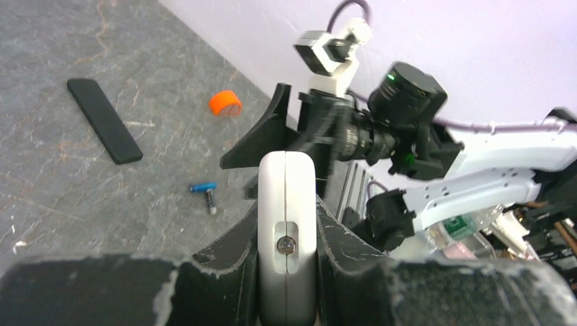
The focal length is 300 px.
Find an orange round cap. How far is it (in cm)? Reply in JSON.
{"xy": [225, 104], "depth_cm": 58.2}
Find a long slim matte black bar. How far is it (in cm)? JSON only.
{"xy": [119, 142], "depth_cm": 40.6}
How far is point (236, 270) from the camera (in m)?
0.06
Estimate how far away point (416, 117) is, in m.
0.32
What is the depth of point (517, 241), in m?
1.24
